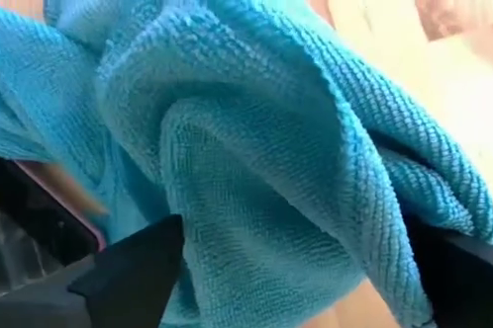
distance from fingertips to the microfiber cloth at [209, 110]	0.051 meters
